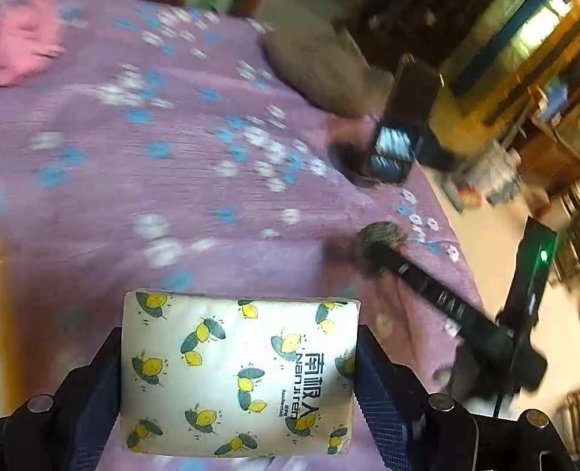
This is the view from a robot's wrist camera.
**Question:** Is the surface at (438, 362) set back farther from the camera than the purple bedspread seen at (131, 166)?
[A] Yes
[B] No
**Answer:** [A]

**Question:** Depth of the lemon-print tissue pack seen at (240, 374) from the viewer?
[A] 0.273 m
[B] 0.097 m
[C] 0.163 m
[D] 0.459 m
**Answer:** [B]

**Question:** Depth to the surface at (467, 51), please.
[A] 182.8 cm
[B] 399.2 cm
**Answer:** [A]

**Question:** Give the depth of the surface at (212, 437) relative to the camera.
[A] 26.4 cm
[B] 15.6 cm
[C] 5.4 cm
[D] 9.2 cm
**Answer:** [D]

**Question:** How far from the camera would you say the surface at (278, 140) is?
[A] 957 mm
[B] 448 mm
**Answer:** [B]

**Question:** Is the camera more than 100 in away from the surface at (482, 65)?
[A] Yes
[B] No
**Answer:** [B]

